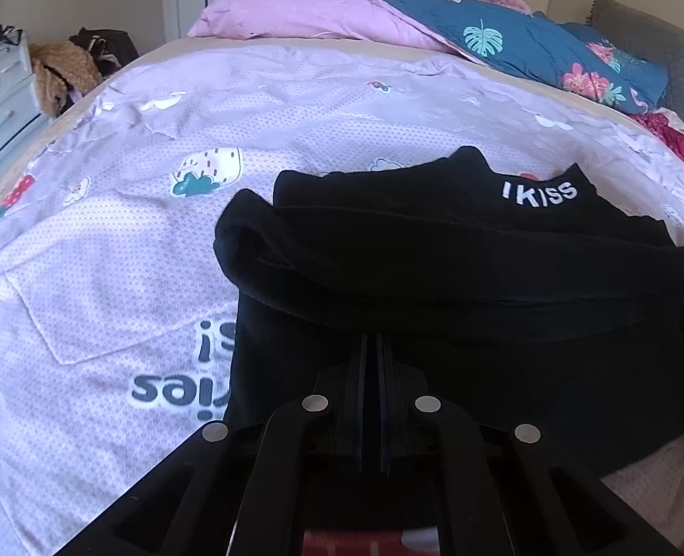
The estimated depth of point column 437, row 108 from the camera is 356 mm.
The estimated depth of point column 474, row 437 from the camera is 61 mm.
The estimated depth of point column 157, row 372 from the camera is 141 mm.
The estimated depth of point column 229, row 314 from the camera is 167 mm.
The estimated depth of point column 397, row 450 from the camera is 63 mm.
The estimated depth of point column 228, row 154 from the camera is 241 mm.
